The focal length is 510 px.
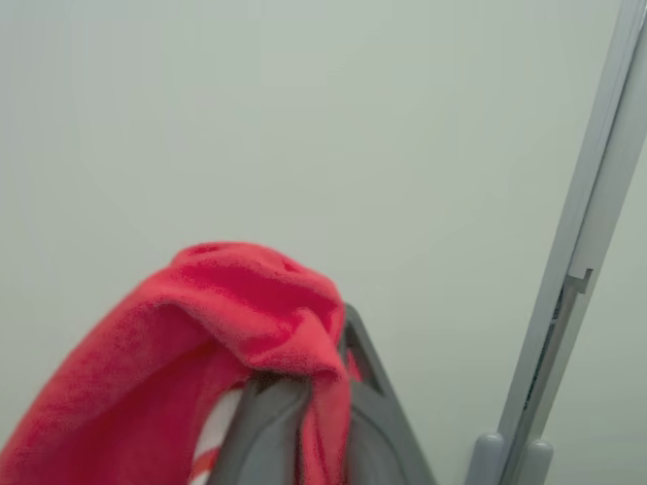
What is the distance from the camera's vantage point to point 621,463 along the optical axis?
72.0 cm

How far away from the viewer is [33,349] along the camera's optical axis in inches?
26.86

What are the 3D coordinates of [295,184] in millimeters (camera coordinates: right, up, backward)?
(-32, 70, -623)

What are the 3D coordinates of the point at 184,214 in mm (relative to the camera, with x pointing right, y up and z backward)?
(-169, 34, -633)

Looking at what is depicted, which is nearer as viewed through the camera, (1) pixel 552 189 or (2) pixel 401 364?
(1) pixel 552 189

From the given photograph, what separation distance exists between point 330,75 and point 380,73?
2.26 inches

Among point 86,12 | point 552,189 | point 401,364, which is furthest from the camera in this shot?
point 401,364

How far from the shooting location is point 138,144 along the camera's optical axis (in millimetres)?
610

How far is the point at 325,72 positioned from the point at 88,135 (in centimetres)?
28.7

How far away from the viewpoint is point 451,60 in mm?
586

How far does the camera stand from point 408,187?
62.3 cm

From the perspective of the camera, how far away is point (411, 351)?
680mm

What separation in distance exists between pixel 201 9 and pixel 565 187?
18.56 inches

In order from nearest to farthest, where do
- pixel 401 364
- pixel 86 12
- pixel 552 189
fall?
pixel 86 12 → pixel 552 189 → pixel 401 364

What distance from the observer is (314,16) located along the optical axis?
0.575 m

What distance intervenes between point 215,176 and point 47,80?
8.50 inches

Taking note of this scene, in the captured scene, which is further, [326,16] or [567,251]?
[567,251]

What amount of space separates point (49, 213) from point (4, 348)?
0.212 meters

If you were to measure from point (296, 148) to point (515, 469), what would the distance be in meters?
0.561

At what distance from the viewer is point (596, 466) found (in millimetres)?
724

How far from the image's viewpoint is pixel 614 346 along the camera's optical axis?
0.674m

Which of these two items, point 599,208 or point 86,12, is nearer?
point 86,12

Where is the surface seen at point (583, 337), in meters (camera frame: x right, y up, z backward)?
(0.356, -0.129, -0.673)
